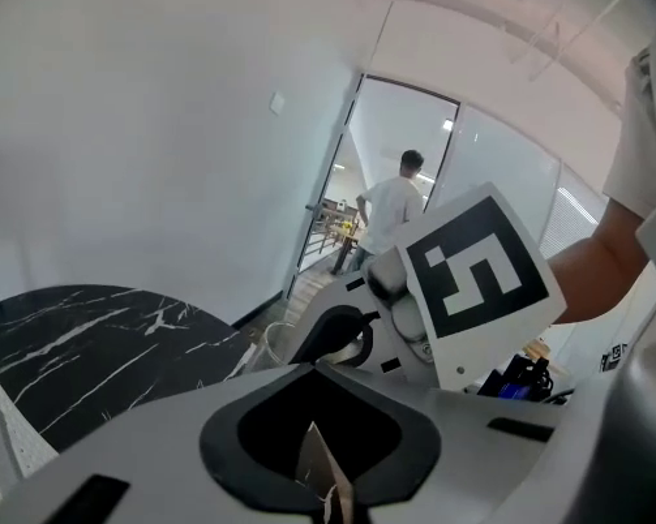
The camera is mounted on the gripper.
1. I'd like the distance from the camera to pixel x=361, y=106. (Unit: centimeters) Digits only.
175.3
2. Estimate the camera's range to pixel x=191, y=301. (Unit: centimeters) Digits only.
76.0
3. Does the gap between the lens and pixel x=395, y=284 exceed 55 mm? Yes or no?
yes
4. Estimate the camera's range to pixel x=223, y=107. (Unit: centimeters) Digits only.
53.1
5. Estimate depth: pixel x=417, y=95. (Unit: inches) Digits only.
52.6
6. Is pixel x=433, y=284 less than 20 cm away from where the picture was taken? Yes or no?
yes
